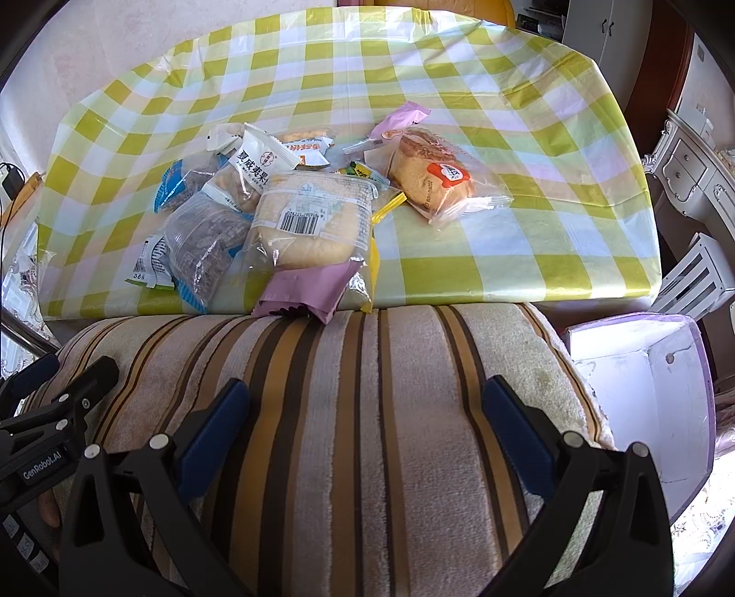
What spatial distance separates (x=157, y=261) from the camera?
178mm

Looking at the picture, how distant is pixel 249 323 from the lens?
15.2 cm

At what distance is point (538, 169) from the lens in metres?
0.264

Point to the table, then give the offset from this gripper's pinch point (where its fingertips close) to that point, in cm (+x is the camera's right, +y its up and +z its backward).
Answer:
[505, 137], offset (18.3, 25.5, -16.6)

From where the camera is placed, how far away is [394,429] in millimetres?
92

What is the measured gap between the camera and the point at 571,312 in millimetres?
199

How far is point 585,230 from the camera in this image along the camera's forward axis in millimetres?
218

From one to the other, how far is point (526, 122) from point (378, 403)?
435 millimetres

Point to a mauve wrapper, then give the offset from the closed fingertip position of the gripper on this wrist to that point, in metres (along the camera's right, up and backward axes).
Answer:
(302, 294), offset (-0.034, 0.041, -0.017)

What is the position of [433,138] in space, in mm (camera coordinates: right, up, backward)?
(57, 140, -208)

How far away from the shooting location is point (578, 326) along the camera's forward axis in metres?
0.196

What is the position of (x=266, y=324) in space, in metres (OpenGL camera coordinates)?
(-0.056, -0.012, -0.150)

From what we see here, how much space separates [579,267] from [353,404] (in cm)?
22.5

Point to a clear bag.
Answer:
(308, 229)

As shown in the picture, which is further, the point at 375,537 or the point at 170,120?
the point at 170,120

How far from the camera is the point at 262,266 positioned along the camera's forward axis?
17.8cm

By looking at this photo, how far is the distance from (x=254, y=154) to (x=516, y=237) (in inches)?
8.97

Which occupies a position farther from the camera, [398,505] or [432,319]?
[432,319]

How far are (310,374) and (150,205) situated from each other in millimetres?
313

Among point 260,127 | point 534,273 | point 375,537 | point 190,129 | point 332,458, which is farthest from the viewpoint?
point 190,129

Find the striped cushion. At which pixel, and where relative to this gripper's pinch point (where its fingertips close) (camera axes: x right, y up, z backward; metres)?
(367, 413), offset (-0.001, -0.004, 0.031)
